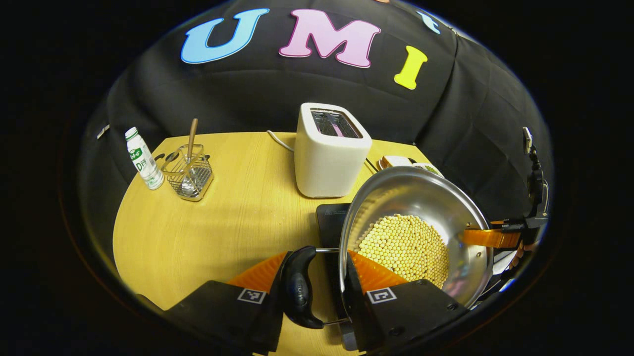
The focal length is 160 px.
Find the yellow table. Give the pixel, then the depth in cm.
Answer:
[223, 222], 27.4 cm

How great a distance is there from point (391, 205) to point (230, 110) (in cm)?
65.5

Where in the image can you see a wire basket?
(190, 173)

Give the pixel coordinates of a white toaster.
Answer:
(329,150)

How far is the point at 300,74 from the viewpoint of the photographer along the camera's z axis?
46.8 centimetres

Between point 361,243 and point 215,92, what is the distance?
0.687 m

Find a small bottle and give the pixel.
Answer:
(143, 159)

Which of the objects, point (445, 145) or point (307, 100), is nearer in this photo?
point (307, 100)

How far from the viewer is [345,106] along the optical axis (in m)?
0.618

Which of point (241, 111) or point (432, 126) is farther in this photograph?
point (432, 126)

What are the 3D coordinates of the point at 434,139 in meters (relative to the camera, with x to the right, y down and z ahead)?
(0.693, -0.287, 0.757)

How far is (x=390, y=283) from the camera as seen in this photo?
2.83 inches

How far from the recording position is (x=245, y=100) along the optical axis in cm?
49.8

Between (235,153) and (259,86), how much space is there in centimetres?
31.0

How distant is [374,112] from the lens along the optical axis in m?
0.663

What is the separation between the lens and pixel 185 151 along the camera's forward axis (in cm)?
28.0

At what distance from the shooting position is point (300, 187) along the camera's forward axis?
1.145 feet

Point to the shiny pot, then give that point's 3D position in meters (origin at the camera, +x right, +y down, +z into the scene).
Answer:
(421, 198), at (0.158, 0.029, 0.212)

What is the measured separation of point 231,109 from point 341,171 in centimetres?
53.6

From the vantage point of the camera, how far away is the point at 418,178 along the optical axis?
0.196m

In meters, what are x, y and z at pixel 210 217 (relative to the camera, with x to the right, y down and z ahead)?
(-0.231, 0.086, 0.272)

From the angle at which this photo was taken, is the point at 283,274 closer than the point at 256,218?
Yes
